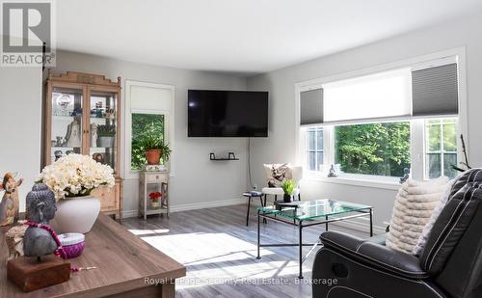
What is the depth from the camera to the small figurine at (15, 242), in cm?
96.4
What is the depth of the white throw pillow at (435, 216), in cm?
147.8
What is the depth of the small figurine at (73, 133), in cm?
456.2
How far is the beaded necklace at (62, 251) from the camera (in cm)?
95.3
